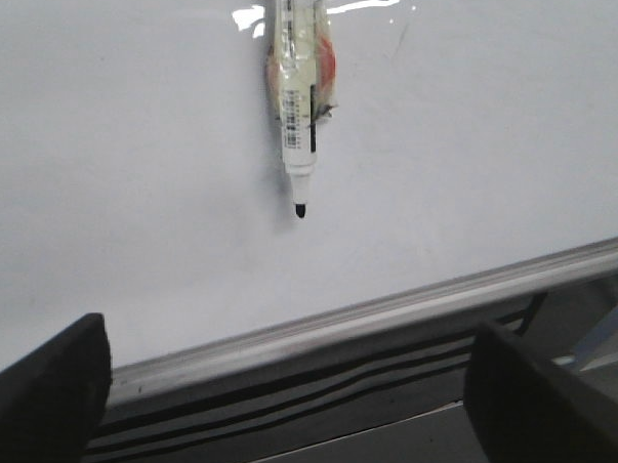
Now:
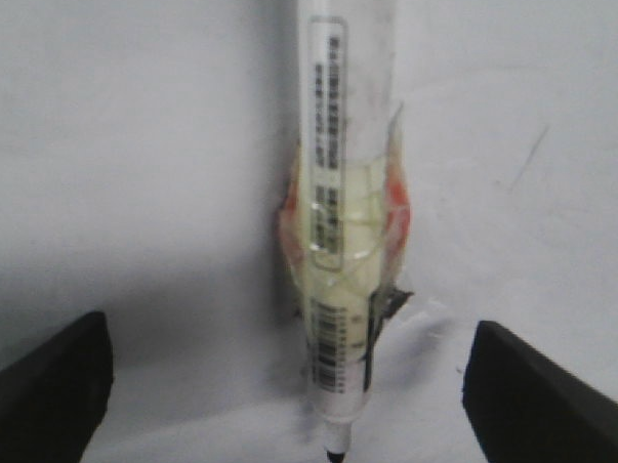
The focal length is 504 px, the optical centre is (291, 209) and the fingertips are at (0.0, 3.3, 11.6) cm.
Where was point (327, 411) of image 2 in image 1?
[292, 163]
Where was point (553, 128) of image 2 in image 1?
[411, 25]
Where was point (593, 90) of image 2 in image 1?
[431, 4]
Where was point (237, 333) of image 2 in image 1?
[244, 145]
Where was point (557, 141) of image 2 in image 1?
[415, 32]
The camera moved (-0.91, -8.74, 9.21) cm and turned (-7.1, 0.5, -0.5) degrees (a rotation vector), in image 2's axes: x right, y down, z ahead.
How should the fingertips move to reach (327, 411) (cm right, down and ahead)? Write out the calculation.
In image 1: (292, 163)
Lens distortion: small
With the camera's turn undone = (292, 163) rotated by (7.1, -0.5, 0.5) degrees = (288, 99)
Disparity in y = 99 - 411 = -312 px
Pixels from centre = 99 - 209 = -110 px
Depth = (focal length · move down - pixels from centre · move ahead) / disparity = (504 · (-8.74) - (-110) · 9.21) / (-312) = (-4404.96 - (-1013.1)) / (-312) = -3391.86 / (-312) = 10.9 cm
Right of the camera = (x - centre x) · depth / focal length = (327 - 291) · 10.9 / 504 = 0.8 cm
Down from the camera = (y - centre y) · depth / focal length = (411 - 209) · 10.9 / 504 = 4.4 cm
From the fingertips = (right, down, depth) - fingertips = (0.8, 4.4, 10.9) - (0.0, 3.3, 11.6) = (0.8, 1.1, -0.7) cm
Would the fingertips close on that exact spot? yes
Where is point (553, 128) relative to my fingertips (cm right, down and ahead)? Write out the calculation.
In image 1: (411, 25)
Lens distortion: small
With the camera's turn undone = (411, 25) rotated by (7.1, -0.5, 0.5) degrees = (415, -48)
Disparity in y = -48 - 128 = -176 px
Pixels from centre = -48 - 209 = -257 px
Depth = (focal length · move down - pixels from centre · move ahead) / disparity = (504 · (-8.74) - (-257) · 9.21) / (-176) = (-4404.96 - (-2366.97)) / (-176) = -2037.99 / (-176) = 11.6 cm
Right of the camera = (x - centre x) · depth / focal length = (553 - 291) · 11.6 / 504 = 6.0 cm
Down from the camera = (y - centre y) · depth / focal length = (128 - 209) · 11.6 / 504 = -1.9 cm
From the fingertips = (right, down, depth) - fingertips = (6.0, -1.9, 11.6) - (0.0, 3.3, 11.6) = (6.0, -5.2, 0.0) cm
Would the fingertips close on that exact spot? no
